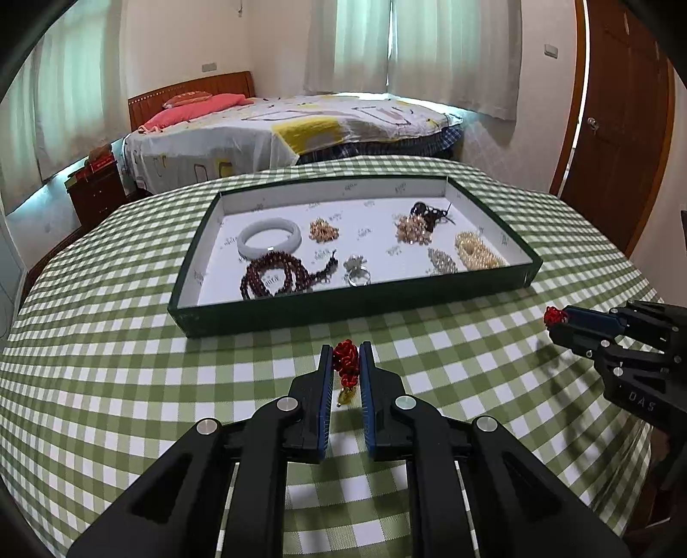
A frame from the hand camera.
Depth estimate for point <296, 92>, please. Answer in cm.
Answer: 190.1 cm.
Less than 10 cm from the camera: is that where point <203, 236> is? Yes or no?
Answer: No.
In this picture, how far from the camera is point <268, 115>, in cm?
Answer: 71.1 cm.
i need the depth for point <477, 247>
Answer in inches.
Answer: 10.0 in.
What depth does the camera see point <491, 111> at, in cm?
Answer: 115.1 cm.
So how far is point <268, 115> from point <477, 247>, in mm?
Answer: 804 mm.
